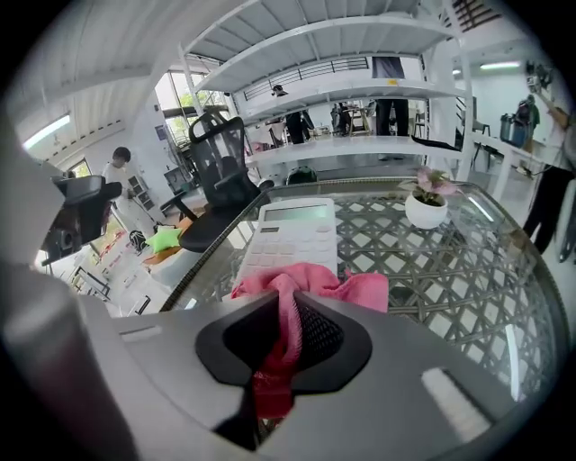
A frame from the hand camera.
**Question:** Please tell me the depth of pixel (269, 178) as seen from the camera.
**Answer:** 52.6 in.

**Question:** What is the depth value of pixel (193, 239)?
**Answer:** 28.5 in.

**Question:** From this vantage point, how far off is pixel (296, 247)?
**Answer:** 6.7 in.

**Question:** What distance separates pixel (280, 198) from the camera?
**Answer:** 14.1 in.

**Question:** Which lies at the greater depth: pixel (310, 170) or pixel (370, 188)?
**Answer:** Pixel (310, 170).

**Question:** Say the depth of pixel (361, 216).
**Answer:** 9.3 in.

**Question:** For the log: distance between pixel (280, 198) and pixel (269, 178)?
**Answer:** 42.3 in.

